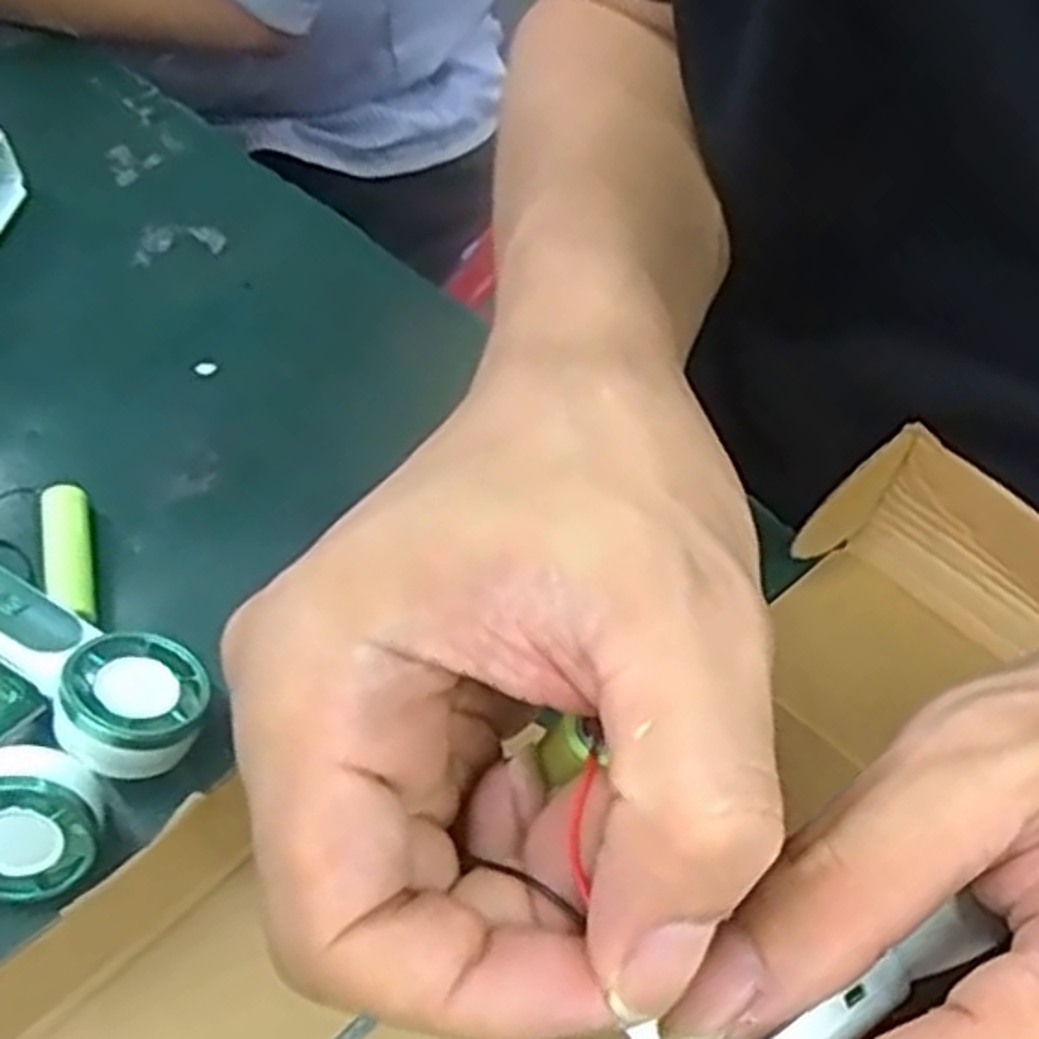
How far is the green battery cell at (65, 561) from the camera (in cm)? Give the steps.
Edge pixels: (65, 483), (72, 613)
True span ≈ 4.1 cm
Apparent span = √((72 - 65)² + (613 - 483)²) = 130 px
Focal length ≈ 1130 px
Depth = focal length × true span / apparent span = 1130 × 4.1 / 130 = 35.6 cm
